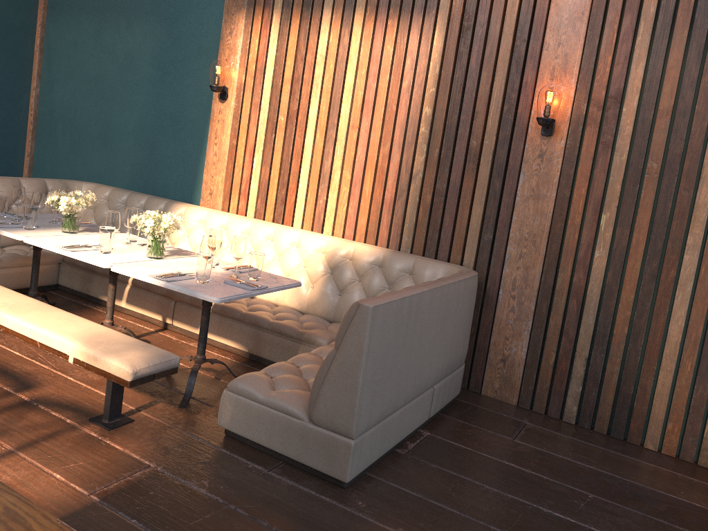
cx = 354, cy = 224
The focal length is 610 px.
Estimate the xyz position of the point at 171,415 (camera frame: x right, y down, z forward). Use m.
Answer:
(-0.96, 1.00, 3.21)

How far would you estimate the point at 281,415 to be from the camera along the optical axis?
9.38ft

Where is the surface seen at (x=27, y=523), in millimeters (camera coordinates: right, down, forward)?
(-379, 347, 710)

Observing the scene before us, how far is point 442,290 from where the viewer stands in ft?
11.0

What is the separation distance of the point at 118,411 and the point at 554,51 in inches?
130

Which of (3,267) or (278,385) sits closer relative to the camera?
(278,385)

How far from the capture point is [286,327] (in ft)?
13.2

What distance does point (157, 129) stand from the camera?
5.72 m

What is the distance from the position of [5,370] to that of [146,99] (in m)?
3.07

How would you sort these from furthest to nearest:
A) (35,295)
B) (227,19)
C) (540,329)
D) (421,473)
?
(227,19) > (35,295) > (540,329) > (421,473)

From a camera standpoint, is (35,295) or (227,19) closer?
(35,295)

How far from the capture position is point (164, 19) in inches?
222

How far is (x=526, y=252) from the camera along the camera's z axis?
4.03 m

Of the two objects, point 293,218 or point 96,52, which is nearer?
point 293,218

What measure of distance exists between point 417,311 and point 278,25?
2923 mm

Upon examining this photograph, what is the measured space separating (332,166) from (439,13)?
1365 millimetres

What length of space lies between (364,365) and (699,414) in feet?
7.26

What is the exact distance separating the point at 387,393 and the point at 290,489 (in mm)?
607

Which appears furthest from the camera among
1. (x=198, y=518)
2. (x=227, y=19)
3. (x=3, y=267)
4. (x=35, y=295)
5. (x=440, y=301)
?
(x=227, y=19)

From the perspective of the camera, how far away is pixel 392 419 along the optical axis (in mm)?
3020

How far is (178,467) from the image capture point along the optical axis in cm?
272

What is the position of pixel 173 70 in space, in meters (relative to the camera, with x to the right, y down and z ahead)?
(-1.66, -1.41, 5.61)

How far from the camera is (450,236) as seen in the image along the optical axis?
168 inches
